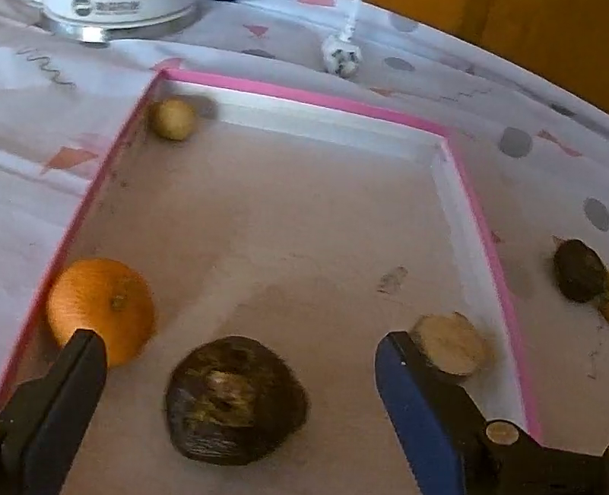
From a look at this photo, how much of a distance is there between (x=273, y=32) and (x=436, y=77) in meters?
0.160

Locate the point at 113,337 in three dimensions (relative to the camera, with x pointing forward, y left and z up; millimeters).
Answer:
(139, 60, -30)

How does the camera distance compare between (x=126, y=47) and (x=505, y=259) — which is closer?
(x=505, y=259)

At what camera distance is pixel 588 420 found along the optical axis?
203mm

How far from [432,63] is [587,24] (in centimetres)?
19.9

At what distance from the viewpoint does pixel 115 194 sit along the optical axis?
0.208 meters

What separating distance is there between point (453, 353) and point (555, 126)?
351mm

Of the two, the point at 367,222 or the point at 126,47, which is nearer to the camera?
the point at 367,222

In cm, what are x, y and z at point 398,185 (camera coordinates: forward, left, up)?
(27.6, -5.7, 3.7)

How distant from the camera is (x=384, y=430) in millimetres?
172

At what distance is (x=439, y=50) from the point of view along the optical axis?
0.432m

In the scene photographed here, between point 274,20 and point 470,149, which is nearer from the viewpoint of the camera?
point 470,149

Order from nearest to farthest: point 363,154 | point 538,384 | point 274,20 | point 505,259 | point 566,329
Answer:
1. point 538,384
2. point 566,329
3. point 505,259
4. point 363,154
5. point 274,20

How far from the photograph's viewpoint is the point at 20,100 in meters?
0.250

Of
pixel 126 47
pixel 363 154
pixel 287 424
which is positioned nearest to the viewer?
pixel 287 424

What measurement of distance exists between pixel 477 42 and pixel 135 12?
13.92 inches

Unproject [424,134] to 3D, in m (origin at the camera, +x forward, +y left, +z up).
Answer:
(0.283, -0.077, 0.070)

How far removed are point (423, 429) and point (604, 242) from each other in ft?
1.067

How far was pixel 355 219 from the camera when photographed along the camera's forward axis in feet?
0.810

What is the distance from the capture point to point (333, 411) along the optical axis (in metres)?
0.173

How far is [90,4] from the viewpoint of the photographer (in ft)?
0.992

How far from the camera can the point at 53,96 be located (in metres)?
0.259

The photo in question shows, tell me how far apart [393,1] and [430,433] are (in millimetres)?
463
